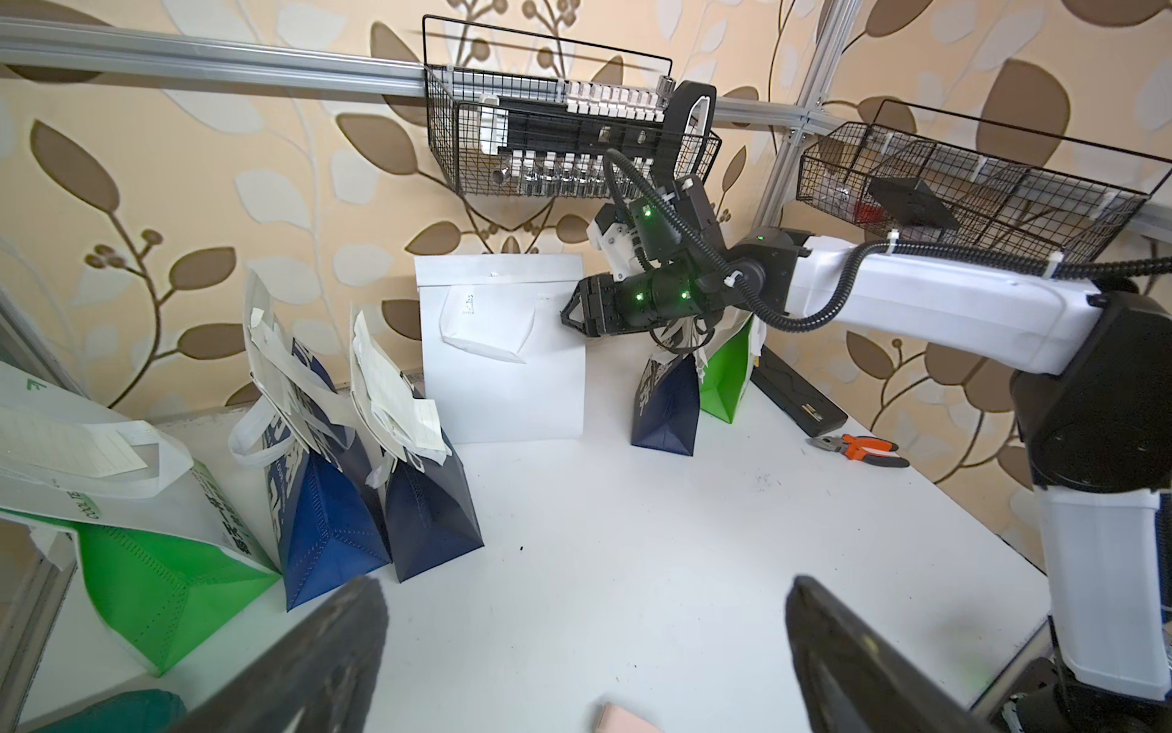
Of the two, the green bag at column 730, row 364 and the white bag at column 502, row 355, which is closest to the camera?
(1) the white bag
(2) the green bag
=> (1) the white bag
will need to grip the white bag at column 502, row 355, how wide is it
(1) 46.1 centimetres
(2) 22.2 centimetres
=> (2) 22.2 centimetres
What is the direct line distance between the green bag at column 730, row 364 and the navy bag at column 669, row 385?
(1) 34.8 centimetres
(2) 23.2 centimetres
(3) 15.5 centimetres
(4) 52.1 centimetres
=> (3) 15.5 centimetres
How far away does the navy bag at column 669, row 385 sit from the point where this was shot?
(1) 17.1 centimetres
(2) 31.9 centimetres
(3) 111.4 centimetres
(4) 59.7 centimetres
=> (4) 59.7 centimetres
